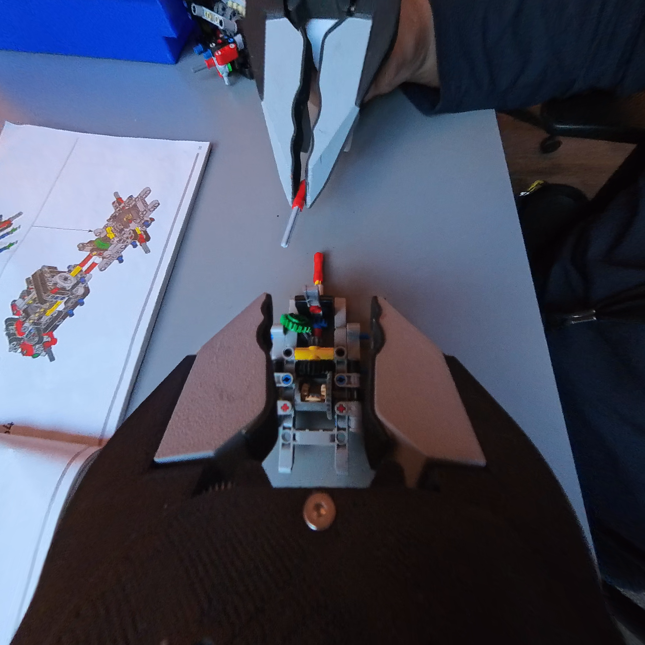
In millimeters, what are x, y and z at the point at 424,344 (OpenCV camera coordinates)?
(37, 8, 97)

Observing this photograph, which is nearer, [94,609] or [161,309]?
[94,609]

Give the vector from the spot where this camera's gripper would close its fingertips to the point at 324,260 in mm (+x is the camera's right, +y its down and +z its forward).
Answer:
(2, -34, 61)

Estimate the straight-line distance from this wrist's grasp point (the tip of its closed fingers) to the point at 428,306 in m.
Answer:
0.092

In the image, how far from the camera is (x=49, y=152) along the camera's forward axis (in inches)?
9.74

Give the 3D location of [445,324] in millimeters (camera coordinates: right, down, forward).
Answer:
(89, 2, 196)

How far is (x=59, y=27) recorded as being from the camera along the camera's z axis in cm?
27.0

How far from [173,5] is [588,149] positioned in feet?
5.160

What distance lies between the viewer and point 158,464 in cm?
6.1

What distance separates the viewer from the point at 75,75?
0.286 metres

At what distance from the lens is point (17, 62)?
0.969ft

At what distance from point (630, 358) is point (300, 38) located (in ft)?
0.978

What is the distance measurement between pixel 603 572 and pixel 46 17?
761 millimetres

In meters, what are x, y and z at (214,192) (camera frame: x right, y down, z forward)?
(-0.094, -0.113, 0.236)

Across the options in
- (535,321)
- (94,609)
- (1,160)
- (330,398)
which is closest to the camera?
(94,609)

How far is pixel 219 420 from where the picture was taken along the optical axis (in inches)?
2.77

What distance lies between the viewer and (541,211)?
1.027 ft

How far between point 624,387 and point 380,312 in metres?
0.208

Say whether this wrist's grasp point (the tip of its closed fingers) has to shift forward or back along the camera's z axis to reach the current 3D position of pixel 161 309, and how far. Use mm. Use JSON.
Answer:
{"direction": "forward", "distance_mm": 52}

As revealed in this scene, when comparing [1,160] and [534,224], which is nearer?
[1,160]

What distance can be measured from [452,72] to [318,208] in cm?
16.4

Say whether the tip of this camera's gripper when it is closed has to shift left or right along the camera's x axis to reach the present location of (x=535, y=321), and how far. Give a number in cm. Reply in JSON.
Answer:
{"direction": "right", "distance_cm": 15.4}

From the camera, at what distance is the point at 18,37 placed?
0.286m

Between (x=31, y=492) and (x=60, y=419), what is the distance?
4.2 cm

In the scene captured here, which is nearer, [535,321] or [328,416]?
[328,416]

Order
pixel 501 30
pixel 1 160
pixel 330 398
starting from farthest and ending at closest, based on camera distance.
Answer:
pixel 1 160, pixel 501 30, pixel 330 398

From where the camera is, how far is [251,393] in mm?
78
